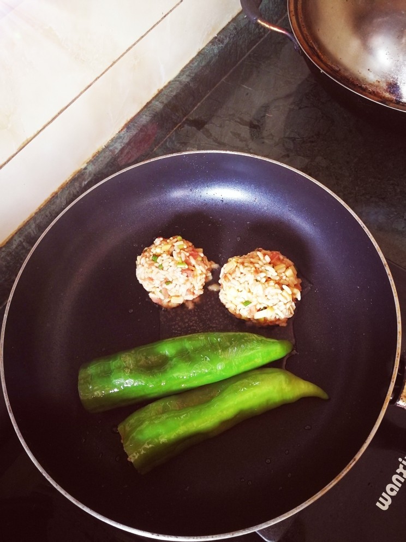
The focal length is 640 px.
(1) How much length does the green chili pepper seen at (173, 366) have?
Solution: about 15.5 cm
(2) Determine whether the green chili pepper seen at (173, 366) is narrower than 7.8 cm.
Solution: yes
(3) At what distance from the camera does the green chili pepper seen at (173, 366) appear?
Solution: about 45.7 cm
